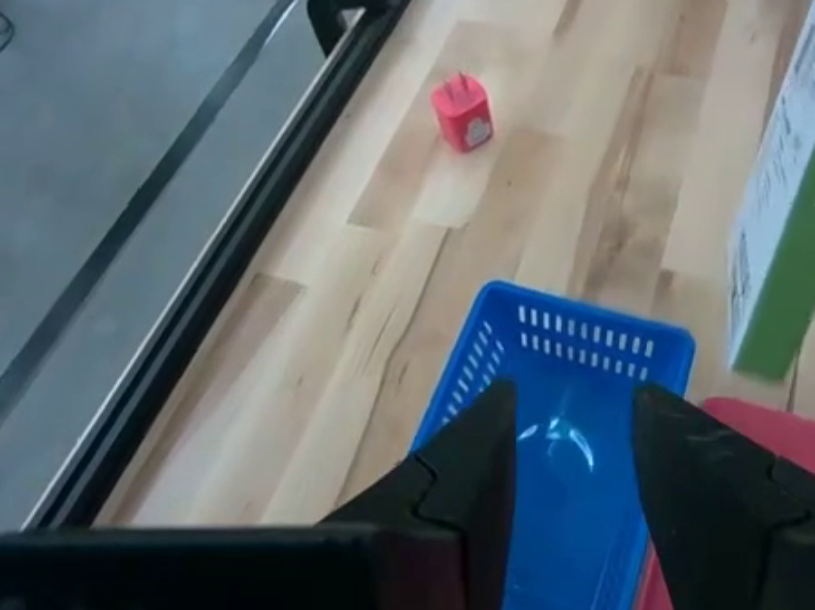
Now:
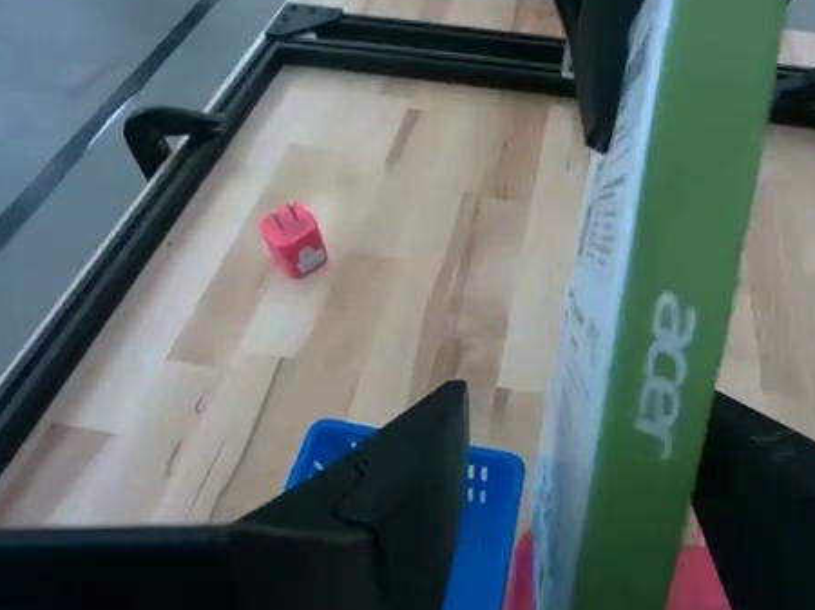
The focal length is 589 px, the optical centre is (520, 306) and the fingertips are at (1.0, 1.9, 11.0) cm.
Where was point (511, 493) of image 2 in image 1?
[677, 367]
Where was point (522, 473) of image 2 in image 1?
[692, 347]
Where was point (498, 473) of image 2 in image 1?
[665, 348]
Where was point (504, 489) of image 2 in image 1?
[669, 363]
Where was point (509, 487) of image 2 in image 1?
[677, 361]
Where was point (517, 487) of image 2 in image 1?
[684, 362]
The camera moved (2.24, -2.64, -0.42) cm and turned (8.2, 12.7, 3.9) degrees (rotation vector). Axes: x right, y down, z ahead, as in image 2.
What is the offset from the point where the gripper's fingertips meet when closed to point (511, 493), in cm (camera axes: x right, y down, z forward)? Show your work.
In image 1: (677, 367)
Lens distortion: small
Corrected for the turn = (677, 367) rotated by (-8.2, -12.7, -3.9) degrees = (551, 444)
Shift in y = 444 - 493 = -49 px
Pixels from centre = 444 - 306 = 138 px
Depth = (focal length · move down - pixels from centre · move ahead) / shift = (589 · (-2.64) - 138 · (-0.42)) / (-49) = (-1554.96 - (-57.96)) / (-49) = -1497 / (-49) = 30.6 cm
Right of the camera = (x - centre x) · depth / focal length = (511 - 520) · 30.6 / 589 = -0.5 cm
Down from the camera = (y - centre y) · depth / focal length = (493 - 306) · 30.6 / 589 = 9.7 cm
From the fingertips = (right, down, depth) - fingertips = (-0.5, 9.7, 30.6) - (1.0, 1.9, 11.0) = (-1.5, 7.8, 19.6) cm
Would closing now pinch that exact spot? no
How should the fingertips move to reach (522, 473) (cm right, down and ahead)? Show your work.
In image 1: (692, 347)
Lens distortion: small
Corrected for the turn = (692, 347) rotated by (-8.2, -12.7, -3.9) degrees = (564, 423)
Shift in y = 423 - 473 = -50 px
Pixels from centre = 423 - 306 = 117 px
Depth = (focal length · move down - pixels from centre · move ahead) / shift = (589 · (-2.64) - 117 · (-0.42)) / (-50) = (-1554.96 - (-49.14)) / (-50) = -1505.82 / (-50) = 30.1 cm
Right of the camera = (x - centre x) · depth / focal length = (522 - 520) · 30.1 / 589 = 0.1 cm
Down from the camera = (y - centre y) · depth / focal length = (473 - 306) · 30.1 / 589 = 8.5 cm
From the fingertips = (right, down, depth) - fingertips = (0.1, 8.5, 30.1) - (1.0, 1.9, 11.0) = (-0.9, 6.6, 19.1) cm
Would closing now pinch that exact spot? no
